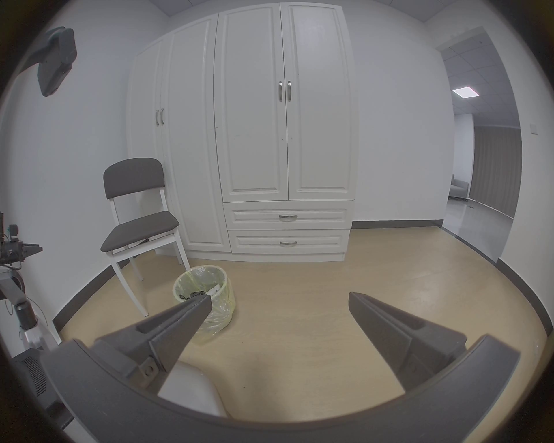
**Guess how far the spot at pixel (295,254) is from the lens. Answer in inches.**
39.4 in

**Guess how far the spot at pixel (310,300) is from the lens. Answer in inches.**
28.4 in

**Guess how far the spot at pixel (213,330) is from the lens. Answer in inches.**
20.0 in

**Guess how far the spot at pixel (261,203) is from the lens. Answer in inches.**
34.3 in

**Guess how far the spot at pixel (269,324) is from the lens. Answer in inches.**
23.6 in

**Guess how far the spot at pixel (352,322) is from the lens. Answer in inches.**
22.3 in

